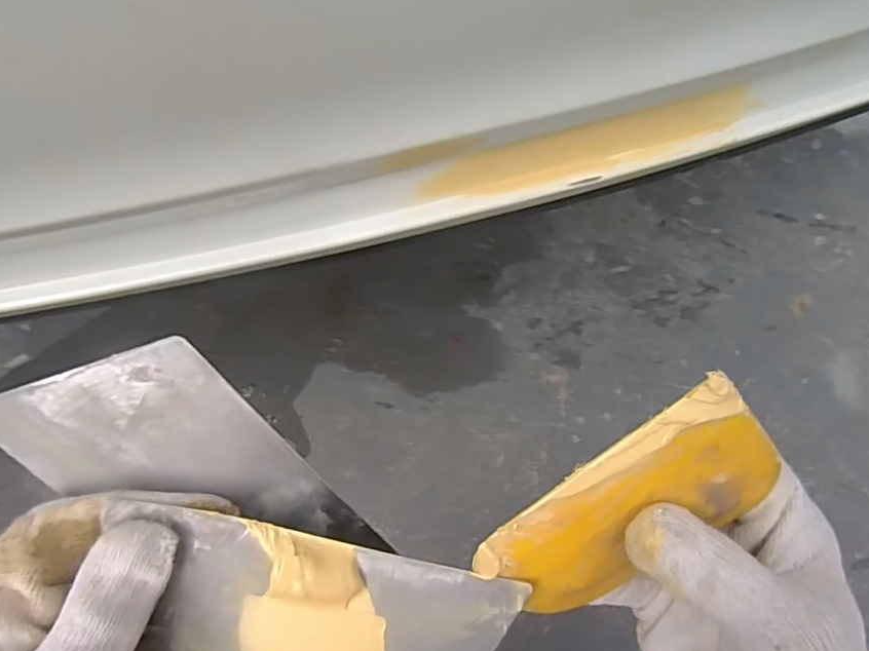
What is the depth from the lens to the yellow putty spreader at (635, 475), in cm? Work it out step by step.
Opposite edges: (478, 577), (738, 389)
True span parallel to the image plane ≈ 10.6 cm
Span in the image = √((738 - 478)² + (577 - 389)²) = 321 px
Focal length ≈ 590 px
Distance = focal length × true span / span in the image = 590 × 10.6 / 321 = 19.5 cm
